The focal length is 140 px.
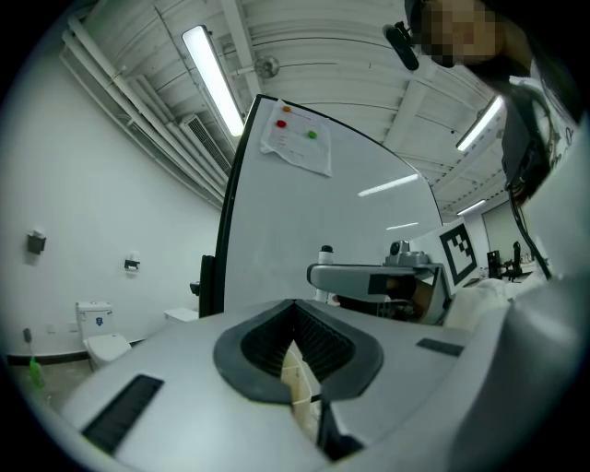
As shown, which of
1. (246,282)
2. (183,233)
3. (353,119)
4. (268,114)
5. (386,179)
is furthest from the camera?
(183,233)

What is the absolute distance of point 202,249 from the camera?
2459 millimetres

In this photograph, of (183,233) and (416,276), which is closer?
(416,276)

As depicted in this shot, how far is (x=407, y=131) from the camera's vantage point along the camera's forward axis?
1.316 m

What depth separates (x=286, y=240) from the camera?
10.74 inches

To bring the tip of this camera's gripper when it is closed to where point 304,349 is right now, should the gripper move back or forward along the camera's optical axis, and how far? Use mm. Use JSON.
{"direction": "back", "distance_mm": 22}

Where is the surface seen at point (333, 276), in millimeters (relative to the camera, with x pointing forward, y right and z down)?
(136, 39, 43)

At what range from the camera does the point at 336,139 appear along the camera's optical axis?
430 mm

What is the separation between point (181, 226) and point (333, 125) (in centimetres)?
258.5

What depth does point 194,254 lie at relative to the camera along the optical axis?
7.268 feet

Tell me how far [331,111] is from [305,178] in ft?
5.891

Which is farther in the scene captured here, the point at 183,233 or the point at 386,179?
the point at 183,233

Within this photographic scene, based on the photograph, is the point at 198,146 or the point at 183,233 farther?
the point at 183,233

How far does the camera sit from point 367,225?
367 mm

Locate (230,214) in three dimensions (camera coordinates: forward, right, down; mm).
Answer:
(243, -121, -37)

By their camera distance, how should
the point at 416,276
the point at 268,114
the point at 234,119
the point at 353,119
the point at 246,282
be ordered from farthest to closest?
the point at 353,119 > the point at 234,119 > the point at 268,114 > the point at 246,282 > the point at 416,276

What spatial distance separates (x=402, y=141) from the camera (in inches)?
60.42

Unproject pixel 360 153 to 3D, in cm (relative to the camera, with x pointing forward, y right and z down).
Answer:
(46.4, 25.2, -31.2)

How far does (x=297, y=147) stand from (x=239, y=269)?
34.1cm

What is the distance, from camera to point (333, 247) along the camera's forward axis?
1.008 ft

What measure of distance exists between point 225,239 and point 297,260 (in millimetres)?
140

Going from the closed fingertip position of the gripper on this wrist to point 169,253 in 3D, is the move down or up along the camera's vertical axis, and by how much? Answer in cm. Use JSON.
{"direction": "down", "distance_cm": 23.3}

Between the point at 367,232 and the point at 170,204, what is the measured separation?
2607 mm

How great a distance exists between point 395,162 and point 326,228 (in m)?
0.624

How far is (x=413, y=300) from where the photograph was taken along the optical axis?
0.109 meters

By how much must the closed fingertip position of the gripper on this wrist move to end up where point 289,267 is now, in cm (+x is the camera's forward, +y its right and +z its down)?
(15.2, -1.9, 1.1)

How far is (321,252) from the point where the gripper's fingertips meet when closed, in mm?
60
